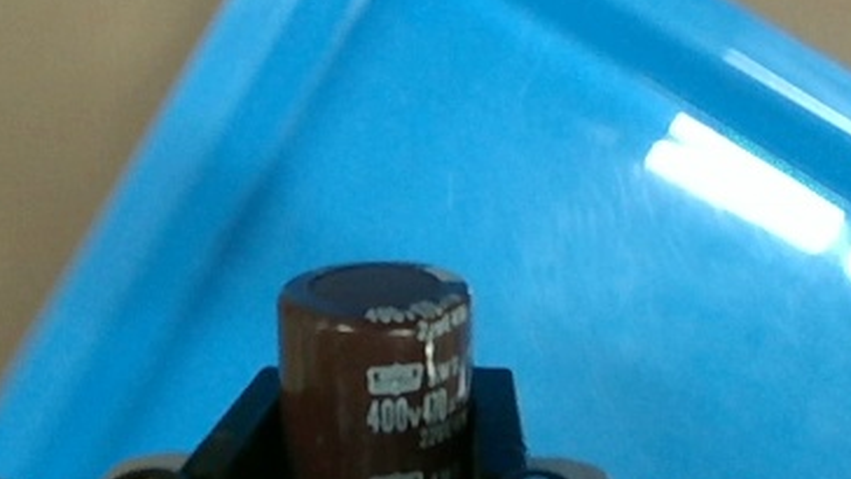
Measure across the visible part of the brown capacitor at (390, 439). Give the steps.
Physical size ≈ 2.7 cm
Endpoints: (285, 441), (472, 439)
Apparent size = √((472 − 285)² + (441 − 439)²) = 187 px
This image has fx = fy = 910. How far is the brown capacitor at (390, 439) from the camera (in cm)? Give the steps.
Distance from the camera = focal length × physical size ÷ apparent size = 910 × 2.7 ÷ 187 = 13.1 cm
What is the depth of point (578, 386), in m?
0.245
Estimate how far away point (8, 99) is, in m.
0.247
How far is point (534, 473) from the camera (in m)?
0.123
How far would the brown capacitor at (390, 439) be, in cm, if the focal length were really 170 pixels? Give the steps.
Distance from the camera = focal length × physical size ÷ apparent size = 170 × 2.7 ÷ 187 = 2.5 cm
